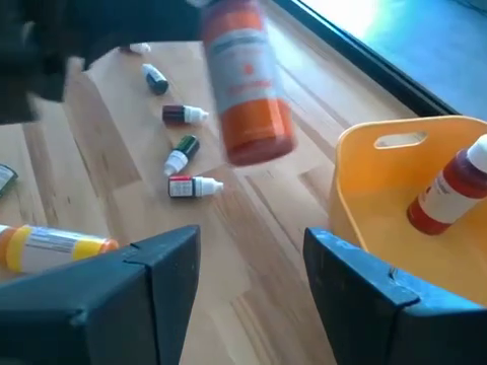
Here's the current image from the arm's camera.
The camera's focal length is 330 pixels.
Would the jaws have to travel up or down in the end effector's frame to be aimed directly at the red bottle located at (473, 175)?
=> Down.
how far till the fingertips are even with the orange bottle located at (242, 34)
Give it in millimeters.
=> About 75 millimeters.
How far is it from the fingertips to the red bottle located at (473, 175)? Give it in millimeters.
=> About 210 millimeters.
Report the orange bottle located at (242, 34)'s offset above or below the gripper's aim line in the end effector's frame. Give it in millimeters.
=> Up by 67 millimeters.
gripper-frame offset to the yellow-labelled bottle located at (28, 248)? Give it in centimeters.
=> Left by 15 centimeters, then down by 7 centimeters, then forward by 10 centimeters.
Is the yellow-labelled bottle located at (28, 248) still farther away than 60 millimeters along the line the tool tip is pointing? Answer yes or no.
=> Yes.
